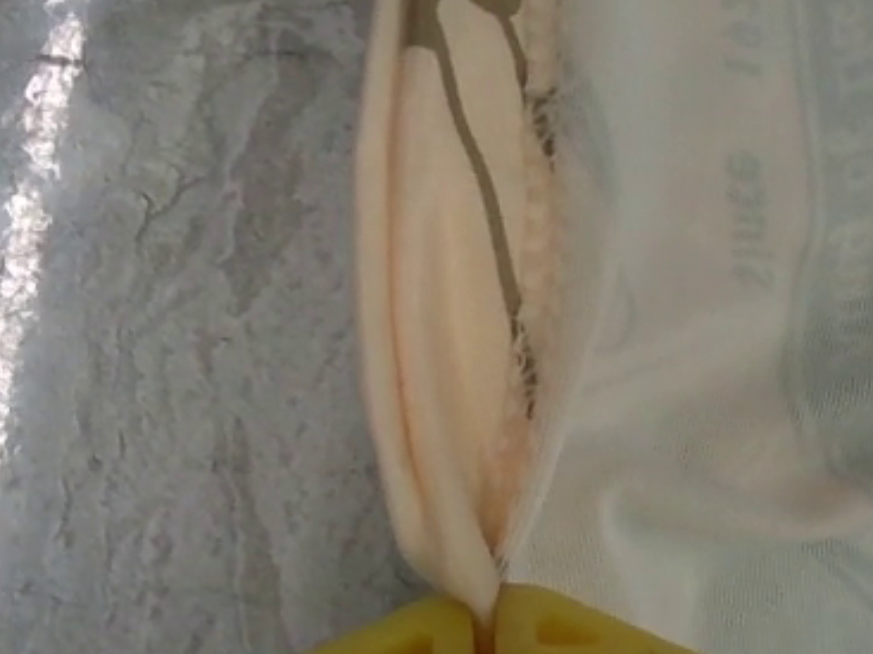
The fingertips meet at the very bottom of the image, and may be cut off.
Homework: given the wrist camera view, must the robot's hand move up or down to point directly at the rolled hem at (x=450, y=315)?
Direction: up.
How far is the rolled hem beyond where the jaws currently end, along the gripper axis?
The rolled hem is 19 millimeters ahead.
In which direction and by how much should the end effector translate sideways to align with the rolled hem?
That's 3 millimeters left.
